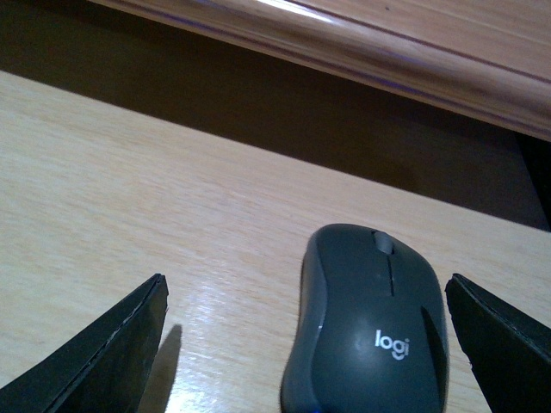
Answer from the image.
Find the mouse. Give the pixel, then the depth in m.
<369, 335>, 0.11 meters
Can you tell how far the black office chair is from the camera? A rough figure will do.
I can't see the black office chair here.
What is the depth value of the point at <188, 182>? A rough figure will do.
About 0.17 meters.
